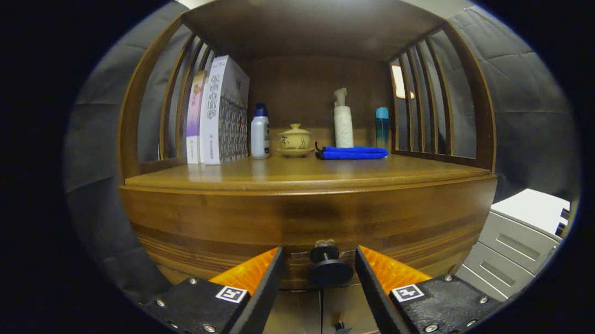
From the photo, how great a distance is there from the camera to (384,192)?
0.147 meters

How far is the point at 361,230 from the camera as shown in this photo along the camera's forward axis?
15.0 cm

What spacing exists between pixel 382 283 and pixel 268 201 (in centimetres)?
11.3

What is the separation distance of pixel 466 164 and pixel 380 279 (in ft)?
0.878

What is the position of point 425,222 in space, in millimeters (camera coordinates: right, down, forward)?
(139, 69, 149)

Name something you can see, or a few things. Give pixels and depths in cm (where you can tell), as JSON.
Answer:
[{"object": "blue cap", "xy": [260, 109], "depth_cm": 35.8}, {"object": "teal bottle", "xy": [382, 127], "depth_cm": 38.4}, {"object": "wooden countertop", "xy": [271, 175]}, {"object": "folded blue cloth", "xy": [353, 153], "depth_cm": 32.2}, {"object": "yellow lidded cup", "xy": [295, 139], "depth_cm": 36.4}, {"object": "white pump bottle", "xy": [343, 119], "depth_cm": 39.3}]

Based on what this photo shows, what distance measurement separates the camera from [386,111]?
370mm

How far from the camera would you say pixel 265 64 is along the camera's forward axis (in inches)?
17.61

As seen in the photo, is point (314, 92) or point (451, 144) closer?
point (451, 144)

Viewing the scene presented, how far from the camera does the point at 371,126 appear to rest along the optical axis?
18.60 inches

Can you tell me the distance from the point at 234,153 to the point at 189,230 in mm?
233

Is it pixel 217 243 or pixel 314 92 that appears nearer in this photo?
pixel 217 243

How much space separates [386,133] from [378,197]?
0.305 m

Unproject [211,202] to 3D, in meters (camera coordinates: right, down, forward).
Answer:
(-0.081, 0.036, 0.150)

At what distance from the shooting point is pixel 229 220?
15.1 centimetres

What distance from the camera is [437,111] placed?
10.20 inches

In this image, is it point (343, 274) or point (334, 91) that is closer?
point (343, 274)

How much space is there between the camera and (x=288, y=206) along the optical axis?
14.8cm
